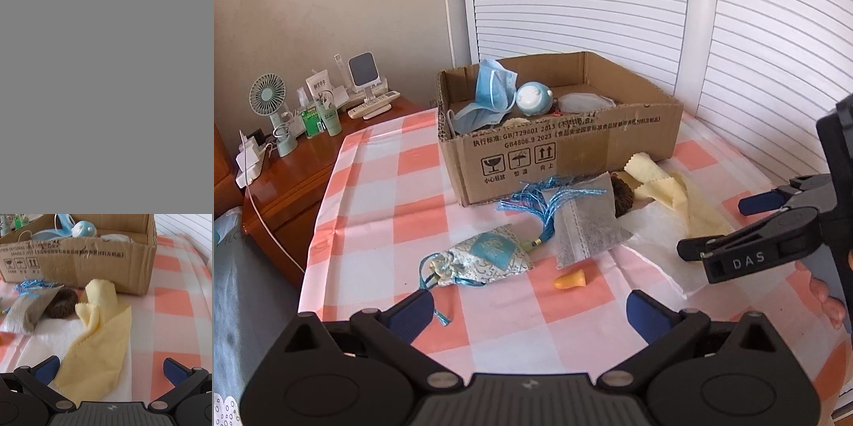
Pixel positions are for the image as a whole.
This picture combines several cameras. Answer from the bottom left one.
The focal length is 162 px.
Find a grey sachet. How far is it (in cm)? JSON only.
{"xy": [31, 311], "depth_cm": 16.4}
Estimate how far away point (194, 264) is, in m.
0.296
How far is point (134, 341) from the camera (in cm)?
17.4
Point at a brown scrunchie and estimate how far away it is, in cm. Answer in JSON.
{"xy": [62, 305], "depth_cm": 18.8}
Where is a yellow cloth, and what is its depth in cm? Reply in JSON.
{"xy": [100, 337], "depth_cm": 15.2}
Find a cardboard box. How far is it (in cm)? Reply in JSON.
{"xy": [96, 267], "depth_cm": 19.0}
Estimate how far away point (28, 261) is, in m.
0.195
